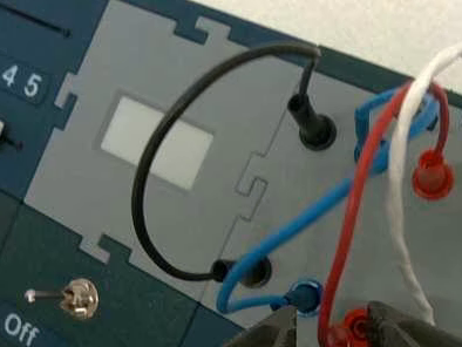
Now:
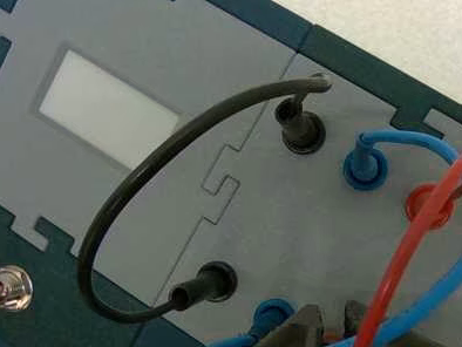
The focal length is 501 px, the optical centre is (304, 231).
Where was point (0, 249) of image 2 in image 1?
[71, 266]
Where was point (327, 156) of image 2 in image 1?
[339, 149]
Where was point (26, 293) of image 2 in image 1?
[92, 302]
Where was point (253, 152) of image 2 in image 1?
[277, 155]
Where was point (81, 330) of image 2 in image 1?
[140, 329]
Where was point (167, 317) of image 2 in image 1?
[213, 308]
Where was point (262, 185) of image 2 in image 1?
[286, 182]
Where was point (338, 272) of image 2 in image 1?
[359, 249]
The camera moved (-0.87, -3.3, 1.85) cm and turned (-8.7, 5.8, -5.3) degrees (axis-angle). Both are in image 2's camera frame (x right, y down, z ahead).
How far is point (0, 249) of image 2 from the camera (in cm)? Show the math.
In image 1: (71, 266)
Lens distortion: small
With the camera's turn undone = (71, 266) rotated by (8.7, -5.8, 5.3) degrees = (6, 164)
Shift in y = 164 - 249 = -85 px
Pixels from centre = 164 - 231 = -67 px
Depth = (focal length × move down - pixels from centre × move ahead) / shift = (501 × (-3.3) - (-67) × 1.85) / (-85) = (-1653.3 - (-123.95)) / (-85) = -1529.35 / (-85) = 18.0 cm
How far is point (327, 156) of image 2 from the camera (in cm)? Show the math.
In image 1: (339, 149)
Lens distortion: small
With the camera's turn undone = (339, 149) rotated by (8.7, -5.8, 5.3) degrees = (300, 70)
Shift in y = 70 - 156 = -86 px
Pixels from centre = 70 - 231 = -161 px
Depth = (focal length × move down - pixels from centre × move ahead) / shift = (501 × (-3.3) - (-161) × 1.85) / (-86) = (-1653.3 - (-297.85)) / (-86) = -1355.45 / (-86) = 15.8 cm
